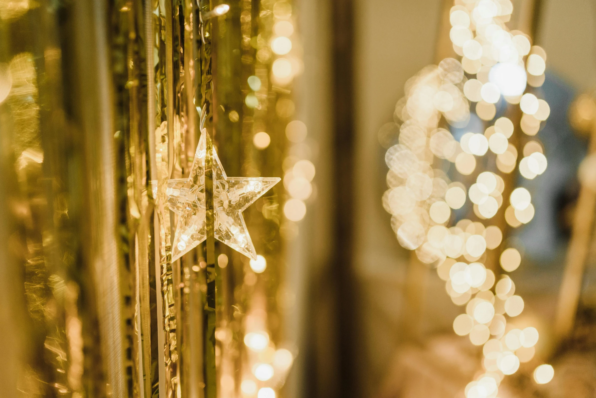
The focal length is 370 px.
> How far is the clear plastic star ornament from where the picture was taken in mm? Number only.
330
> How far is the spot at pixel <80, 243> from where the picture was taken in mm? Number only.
340
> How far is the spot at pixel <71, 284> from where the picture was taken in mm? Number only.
342
